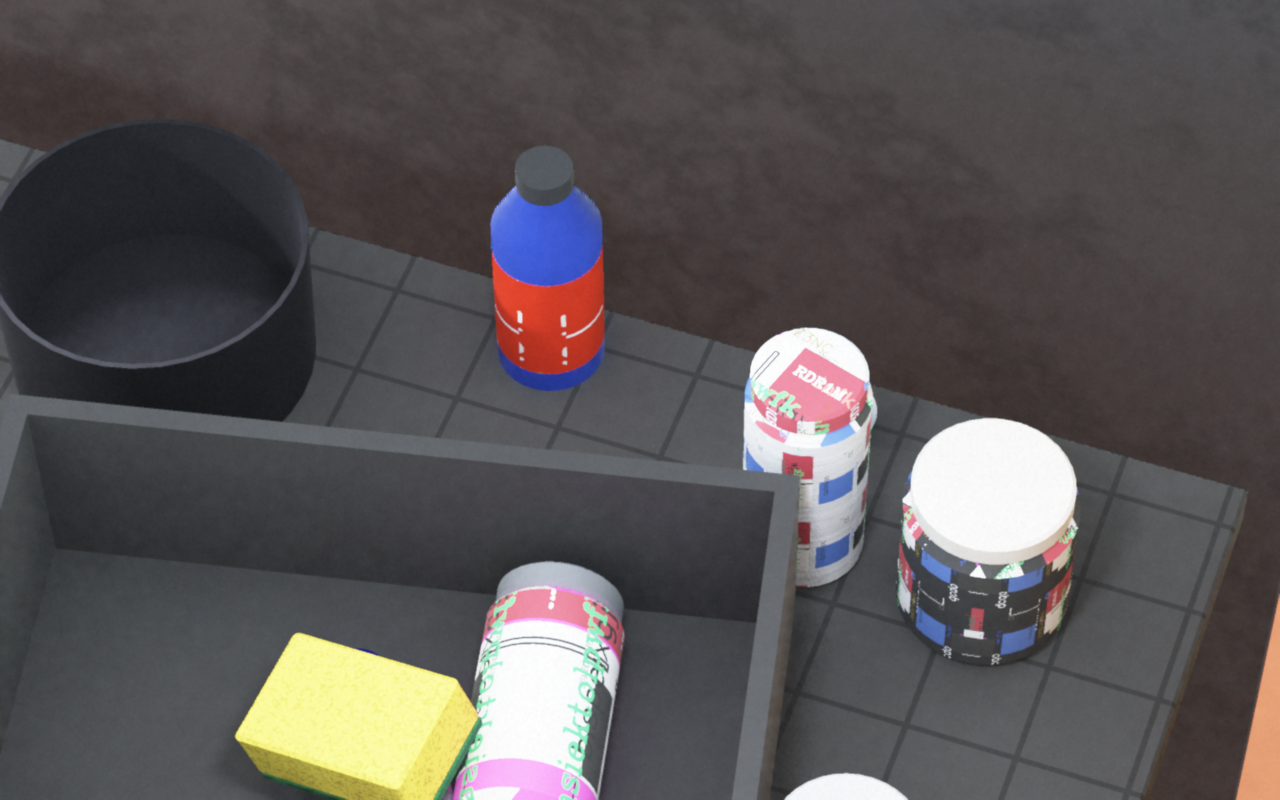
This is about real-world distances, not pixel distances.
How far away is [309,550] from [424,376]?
14.6 centimetres

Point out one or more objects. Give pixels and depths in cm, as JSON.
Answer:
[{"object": "pot", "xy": [158, 273], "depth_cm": 222.9}]

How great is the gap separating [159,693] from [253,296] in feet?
0.85

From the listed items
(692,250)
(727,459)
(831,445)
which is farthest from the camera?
(692,250)

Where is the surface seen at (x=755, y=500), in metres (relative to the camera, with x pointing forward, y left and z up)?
(2.001, -0.057, -0.050)

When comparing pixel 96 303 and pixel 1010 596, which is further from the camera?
pixel 96 303

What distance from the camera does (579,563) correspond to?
2.06m

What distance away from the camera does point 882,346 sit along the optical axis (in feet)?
8.08

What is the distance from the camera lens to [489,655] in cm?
200.8

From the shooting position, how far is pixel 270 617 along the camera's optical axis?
209.1cm

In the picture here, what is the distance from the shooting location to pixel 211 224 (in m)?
2.23

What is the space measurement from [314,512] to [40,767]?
0.618 ft

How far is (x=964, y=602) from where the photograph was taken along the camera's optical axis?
2027mm

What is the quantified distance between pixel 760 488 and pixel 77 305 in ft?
1.44

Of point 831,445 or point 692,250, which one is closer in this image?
point 831,445

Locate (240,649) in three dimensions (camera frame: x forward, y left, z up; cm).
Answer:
(207.9, 20.6, -12.8)

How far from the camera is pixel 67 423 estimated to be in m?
2.03

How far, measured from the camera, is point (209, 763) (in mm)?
2038
